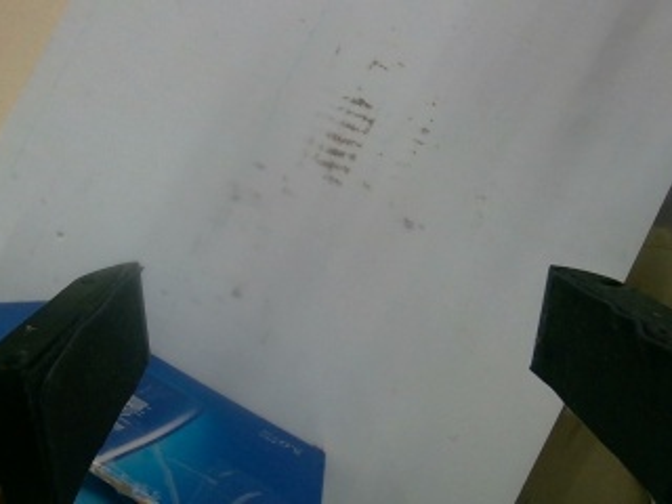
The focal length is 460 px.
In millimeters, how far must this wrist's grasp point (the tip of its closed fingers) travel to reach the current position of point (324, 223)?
246

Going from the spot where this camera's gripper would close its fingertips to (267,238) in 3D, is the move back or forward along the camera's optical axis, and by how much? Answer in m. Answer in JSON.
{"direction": "forward", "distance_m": 0.242}

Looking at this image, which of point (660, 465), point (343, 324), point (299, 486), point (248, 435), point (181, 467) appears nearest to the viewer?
point (660, 465)

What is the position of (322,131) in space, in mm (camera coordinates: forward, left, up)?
(363, 12, 96)

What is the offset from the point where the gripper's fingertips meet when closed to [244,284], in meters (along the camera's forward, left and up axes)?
(0.240, 0.071, -0.018)

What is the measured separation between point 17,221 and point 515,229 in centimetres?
40.0

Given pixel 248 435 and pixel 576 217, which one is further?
pixel 576 217

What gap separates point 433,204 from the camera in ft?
1.184

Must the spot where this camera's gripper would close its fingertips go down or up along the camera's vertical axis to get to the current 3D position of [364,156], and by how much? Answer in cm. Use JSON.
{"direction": "up", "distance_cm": 8.3}

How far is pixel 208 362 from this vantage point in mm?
349

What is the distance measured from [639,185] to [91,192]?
0.430 meters

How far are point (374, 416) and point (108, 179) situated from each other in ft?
0.932

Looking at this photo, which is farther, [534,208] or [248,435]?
[534,208]

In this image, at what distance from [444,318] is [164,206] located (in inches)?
9.29

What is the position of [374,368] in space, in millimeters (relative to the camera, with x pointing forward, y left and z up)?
(351, -29, -89)

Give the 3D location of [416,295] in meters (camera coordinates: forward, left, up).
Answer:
(0.356, -0.061, -0.033)

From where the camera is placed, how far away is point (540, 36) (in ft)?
1.219

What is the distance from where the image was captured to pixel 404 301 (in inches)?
13.98

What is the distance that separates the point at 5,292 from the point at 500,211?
403 millimetres

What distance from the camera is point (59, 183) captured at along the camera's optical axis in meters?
0.357

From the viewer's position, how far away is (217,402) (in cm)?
32.8

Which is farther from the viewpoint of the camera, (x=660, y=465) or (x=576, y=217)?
(x=576, y=217)

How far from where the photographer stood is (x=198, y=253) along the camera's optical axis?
0.355 m

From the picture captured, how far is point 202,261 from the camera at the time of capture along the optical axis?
0.354 metres

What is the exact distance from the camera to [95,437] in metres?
0.072

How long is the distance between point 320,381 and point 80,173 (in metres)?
0.258

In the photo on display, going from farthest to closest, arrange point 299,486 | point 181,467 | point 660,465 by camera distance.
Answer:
point 299,486, point 181,467, point 660,465
